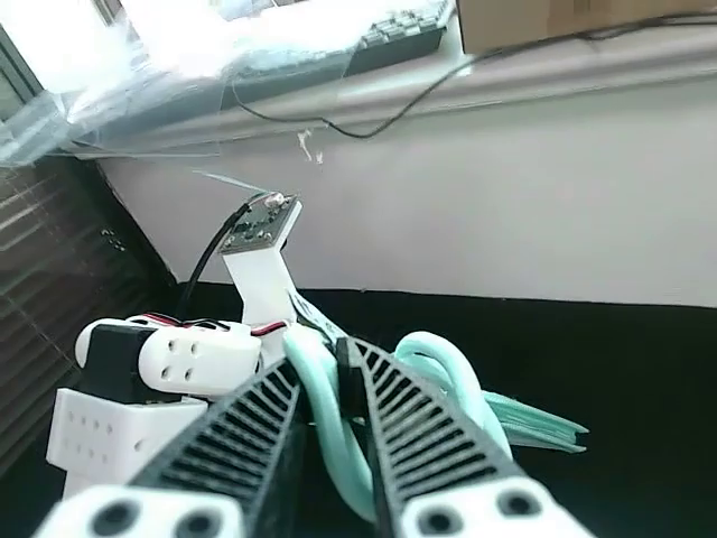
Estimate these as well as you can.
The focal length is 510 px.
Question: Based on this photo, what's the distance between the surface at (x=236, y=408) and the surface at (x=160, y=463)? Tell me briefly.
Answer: Around 2.0 cm.

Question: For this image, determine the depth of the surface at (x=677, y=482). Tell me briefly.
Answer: I'd say 40.3 cm.

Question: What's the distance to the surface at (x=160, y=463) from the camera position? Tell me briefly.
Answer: Roughly 8.8 cm.

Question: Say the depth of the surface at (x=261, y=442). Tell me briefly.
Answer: About 9.7 cm from the camera.

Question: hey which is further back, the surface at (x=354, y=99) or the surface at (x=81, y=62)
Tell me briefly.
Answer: The surface at (x=81, y=62) is deeper.

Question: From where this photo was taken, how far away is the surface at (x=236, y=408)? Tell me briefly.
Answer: The surface at (x=236, y=408) sits about 10.5 cm away.

